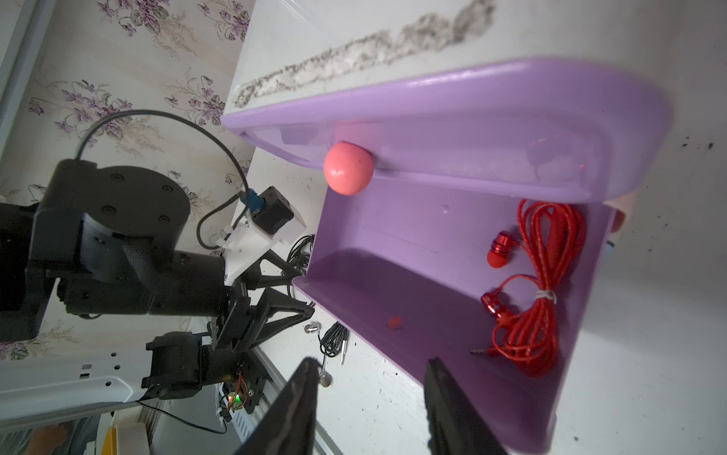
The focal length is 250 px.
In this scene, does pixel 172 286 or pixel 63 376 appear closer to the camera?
pixel 172 286

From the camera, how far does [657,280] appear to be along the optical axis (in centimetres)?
18.0

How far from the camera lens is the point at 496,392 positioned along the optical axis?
14.3cm

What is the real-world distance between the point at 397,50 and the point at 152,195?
196mm

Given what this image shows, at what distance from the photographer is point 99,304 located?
0.657ft

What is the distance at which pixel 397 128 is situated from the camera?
0.083m

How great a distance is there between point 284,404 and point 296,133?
105 mm

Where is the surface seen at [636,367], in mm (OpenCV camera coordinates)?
(189, 92, 178)

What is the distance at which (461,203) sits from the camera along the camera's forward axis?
19.6 cm

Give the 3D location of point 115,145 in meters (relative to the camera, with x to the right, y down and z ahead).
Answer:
(-0.536, -0.162, 0.545)

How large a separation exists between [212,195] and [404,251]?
661mm

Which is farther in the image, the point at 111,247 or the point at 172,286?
the point at 172,286

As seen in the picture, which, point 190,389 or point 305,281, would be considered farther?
point 190,389

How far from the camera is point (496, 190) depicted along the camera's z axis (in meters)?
0.102

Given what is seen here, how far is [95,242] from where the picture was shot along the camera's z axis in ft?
0.575

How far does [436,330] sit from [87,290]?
0.266m

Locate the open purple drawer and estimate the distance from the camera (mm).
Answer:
(393, 236), 230 mm

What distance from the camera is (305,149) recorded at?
0.152m
